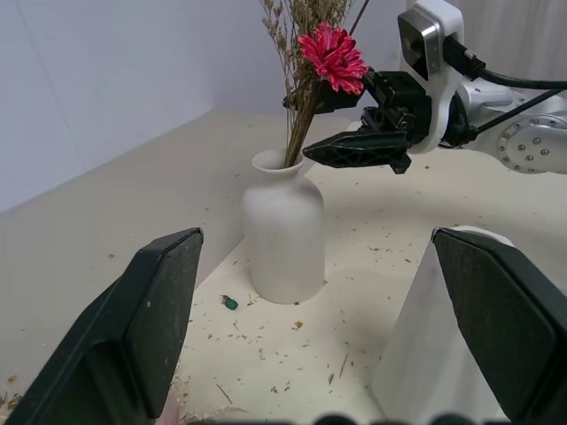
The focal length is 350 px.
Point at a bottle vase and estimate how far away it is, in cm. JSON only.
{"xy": [283, 225], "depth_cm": 29.6}
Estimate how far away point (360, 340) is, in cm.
30.3
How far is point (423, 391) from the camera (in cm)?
19.7
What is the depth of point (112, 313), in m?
0.062
